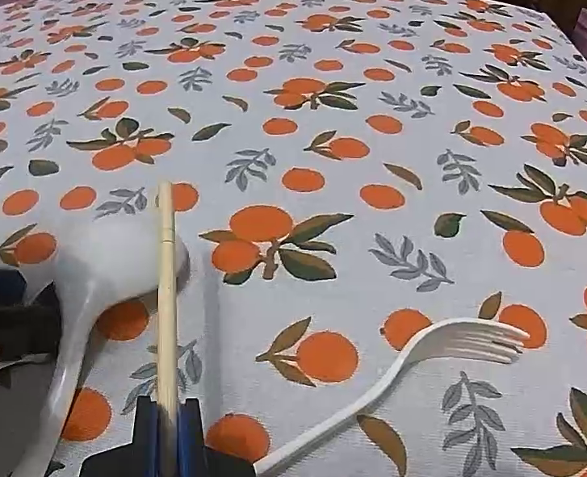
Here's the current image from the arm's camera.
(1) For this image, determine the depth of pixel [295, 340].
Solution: 17.5 centimeters.
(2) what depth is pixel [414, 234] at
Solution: 21.7 centimeters.
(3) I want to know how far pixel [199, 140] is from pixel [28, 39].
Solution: 31.0 centimeters.
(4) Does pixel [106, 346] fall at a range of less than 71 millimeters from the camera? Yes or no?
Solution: No.
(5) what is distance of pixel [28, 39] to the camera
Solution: 43.4 centimeters.
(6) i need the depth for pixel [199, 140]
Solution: 27.0 centimeters.
